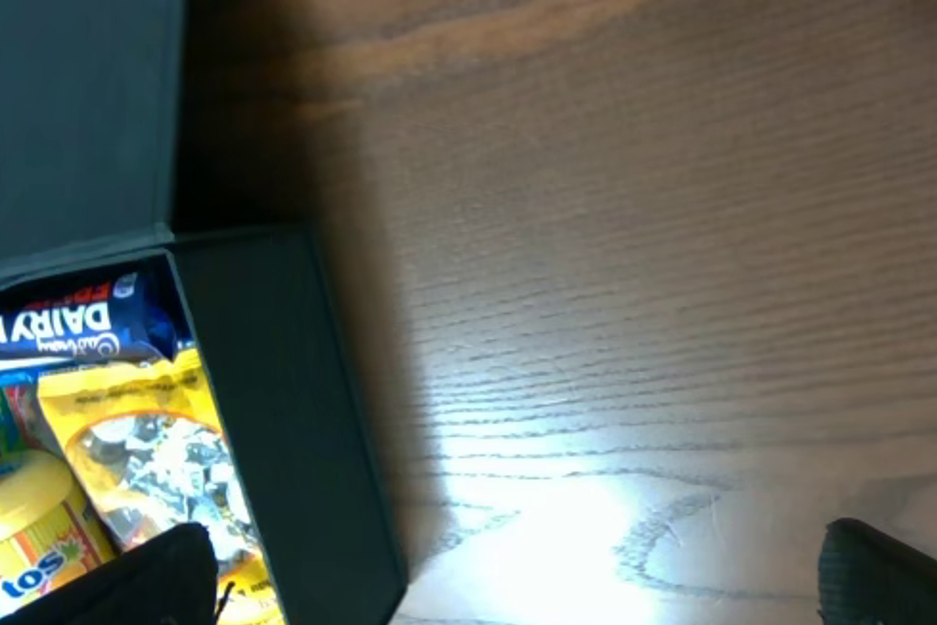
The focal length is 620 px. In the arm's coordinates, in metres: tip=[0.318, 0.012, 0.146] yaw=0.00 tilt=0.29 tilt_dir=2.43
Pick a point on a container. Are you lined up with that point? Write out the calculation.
Container: pixel (10, 537)
Where the gripper would land: (601, 337)
Error right in the image ≈ -0.246 m
Error up in the image ≈ -0.089 m
Image right, in the arm's axes = (cos(yaw), sin(yaw)) = (cos(0.00), sin(0.00)) = (1.000, 0.000)
Image up, in the arm's axes = (-sin(yaw), cos(yaw)) = (0.000, 1.000)
Move = error right * image right + error up * image up = -0.246 * (1.000, 0.000) + (-0.089) * (0.000, 1.000) = (-0.246, -0.089) m
New position = tip + move = (0.318, 0.012) + (-0.246, -0.089) = (0.072, -0.077) m
Length of the move = sqrt((-0.246)^2 + (-0.089)^2) = 0.262 m
Lined up (within 0.02 m)? 0.262 >= 0.02, so no
